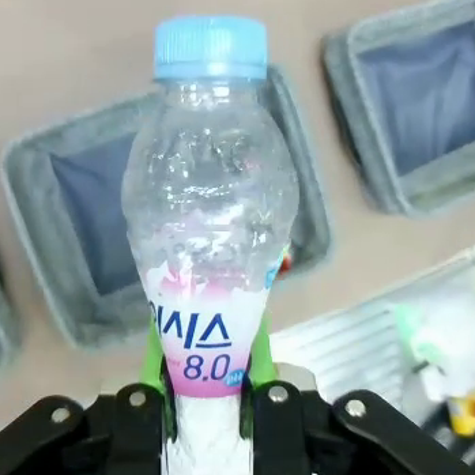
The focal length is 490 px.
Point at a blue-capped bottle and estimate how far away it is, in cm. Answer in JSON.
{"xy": [208, 183], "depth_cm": 10.7}
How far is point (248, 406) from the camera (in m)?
0.12
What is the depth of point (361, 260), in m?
0.57
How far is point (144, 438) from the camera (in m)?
0.10
